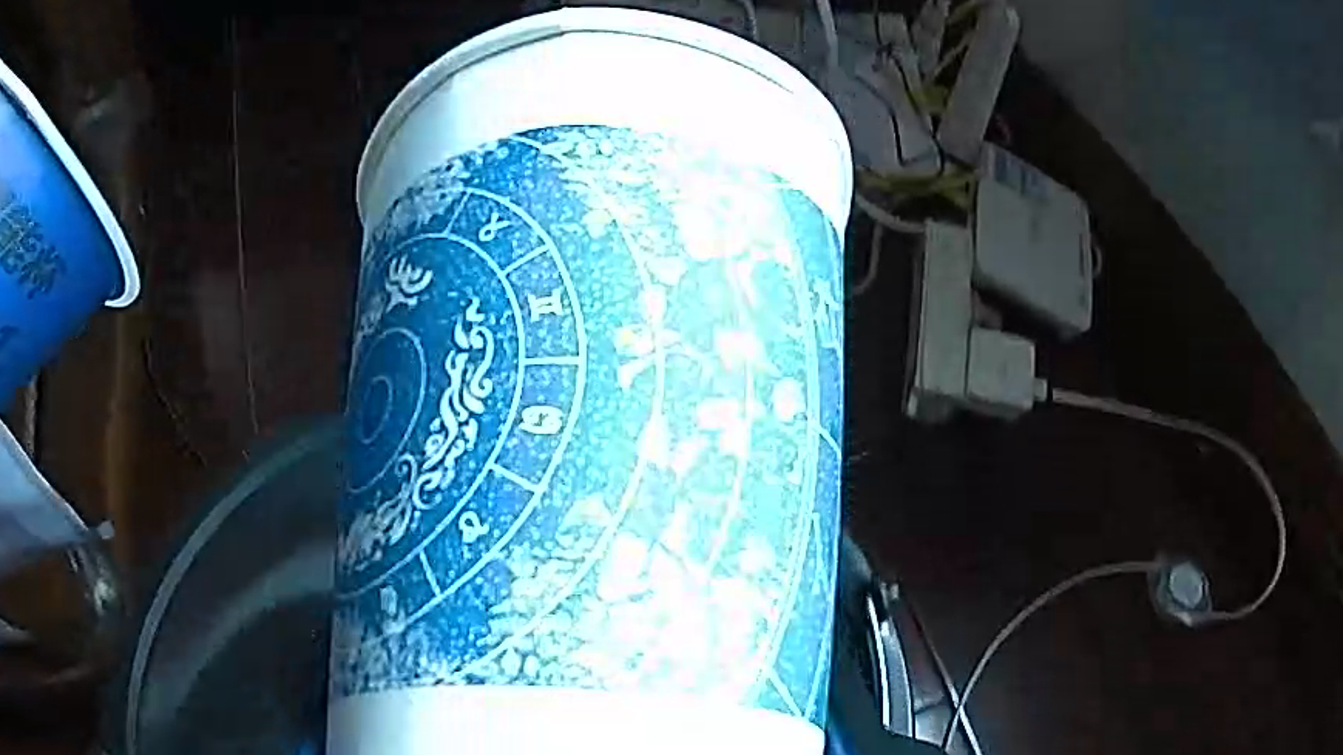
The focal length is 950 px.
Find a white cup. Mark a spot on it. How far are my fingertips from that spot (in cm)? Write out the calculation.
Where the fingertips would meet: pixel (574, 675), depth: about 12.9 cm
White cup: pixel (596, 414), depth: about 8.4 cm
Ahead = object depth - fingertip depth = 8.4 - 12.9 = -4.5 cm
Right of the fingertips: about 0.2 cm
Down from the fingertips: about -3.6 cm
Total distance = sqrt(ahead^2 + right^2 + down^2) = sqrt((-4.5)^2 + 0.2^2 + (-3.6)^2) = 5.8 cm
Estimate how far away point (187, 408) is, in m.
0.610
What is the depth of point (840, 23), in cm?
76.2
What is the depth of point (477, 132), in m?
0.100
